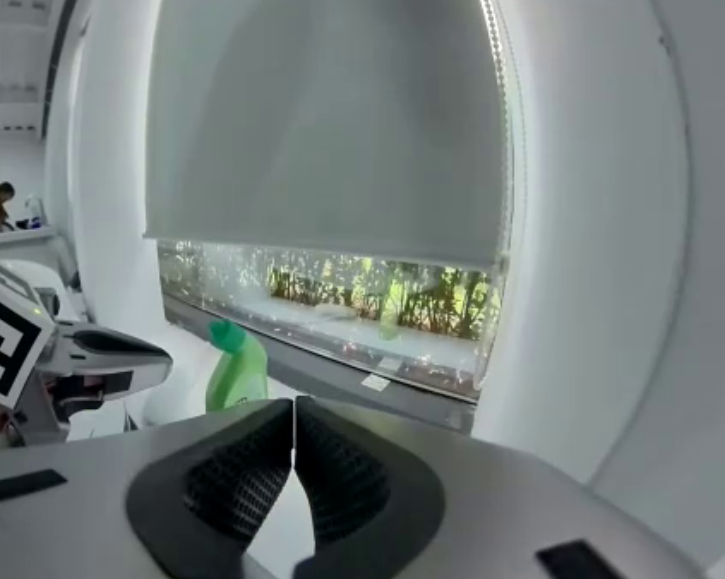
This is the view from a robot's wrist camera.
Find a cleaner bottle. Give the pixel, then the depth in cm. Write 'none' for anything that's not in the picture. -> (x=237, y=370), 26 cm
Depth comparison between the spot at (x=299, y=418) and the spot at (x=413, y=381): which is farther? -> the spot at (x=413, y=381)
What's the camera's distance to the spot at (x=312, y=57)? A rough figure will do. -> 25 cm
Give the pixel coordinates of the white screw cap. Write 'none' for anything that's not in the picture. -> none
